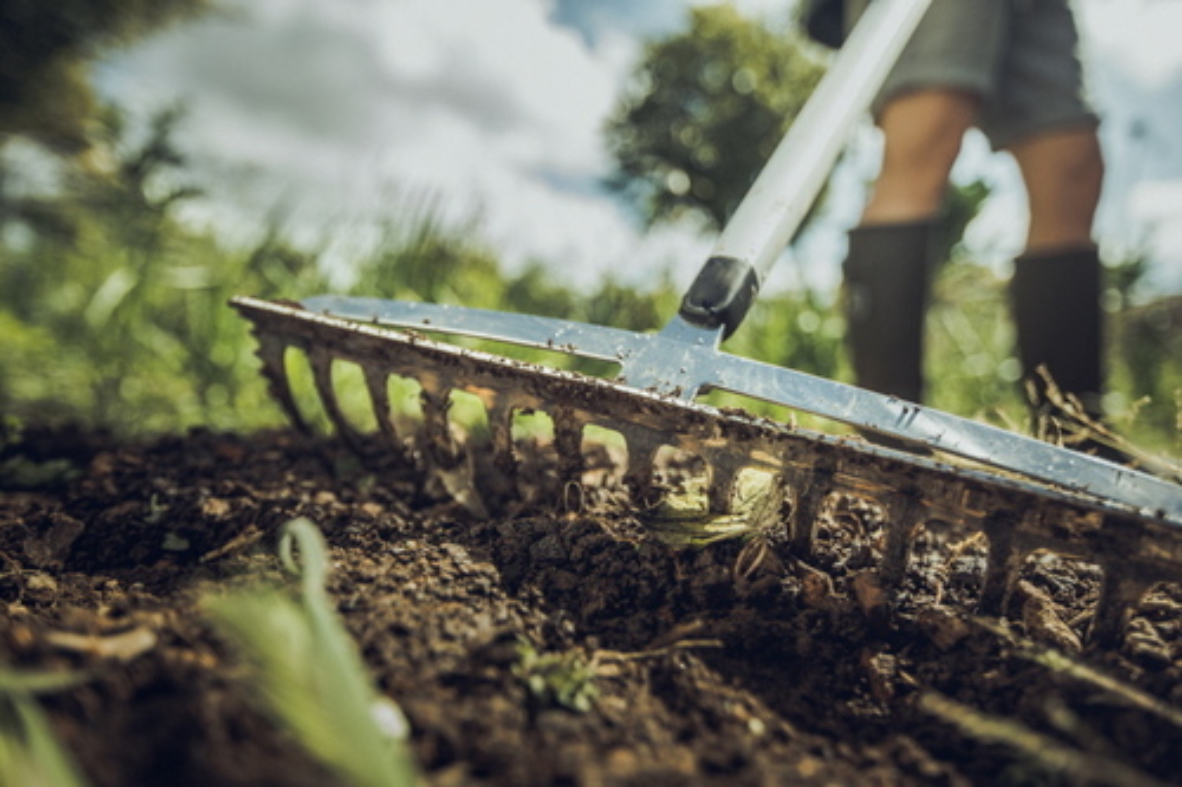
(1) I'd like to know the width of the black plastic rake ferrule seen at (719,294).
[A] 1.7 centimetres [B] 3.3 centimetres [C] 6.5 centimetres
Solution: [B] 3.3 centimetres
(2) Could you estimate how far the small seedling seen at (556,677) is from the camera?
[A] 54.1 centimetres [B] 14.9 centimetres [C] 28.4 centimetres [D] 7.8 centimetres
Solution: [C] 28.4 centimetres
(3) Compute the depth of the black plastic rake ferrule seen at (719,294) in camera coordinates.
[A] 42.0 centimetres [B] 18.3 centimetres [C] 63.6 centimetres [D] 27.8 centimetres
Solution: [A] 42.0 centimetres
